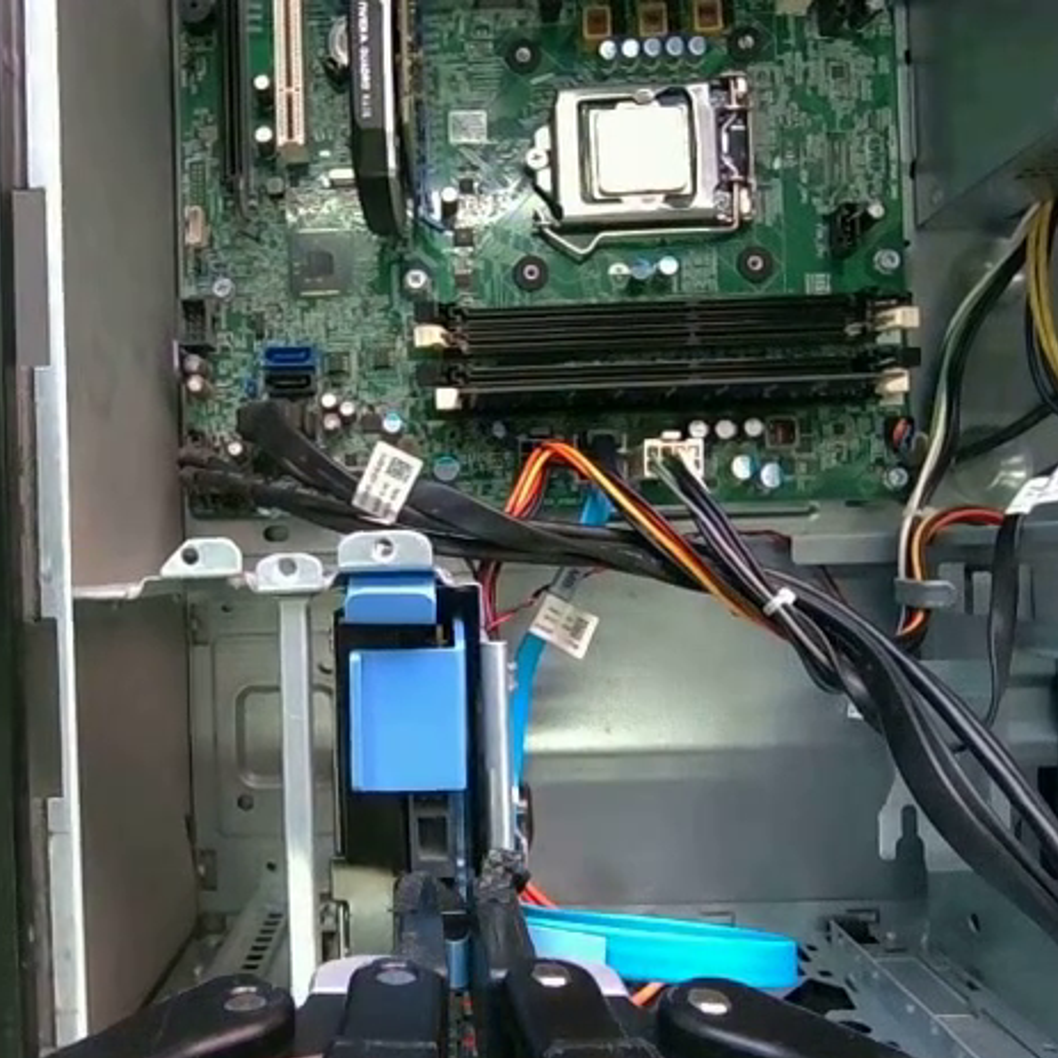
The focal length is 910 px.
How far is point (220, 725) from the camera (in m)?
0.322
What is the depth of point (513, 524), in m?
0.238
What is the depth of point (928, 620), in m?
0.270
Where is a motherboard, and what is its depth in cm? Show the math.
Pixel: (487, 227)
Edge pixels: (183, 252), (906, 252)
Span in pixels = 906 - 183 = 723 px
True span ≈ 24.3 cm
Depth = focal length × true span / span in pixels = 910 × 24.3 / 723 = 30.6 cm
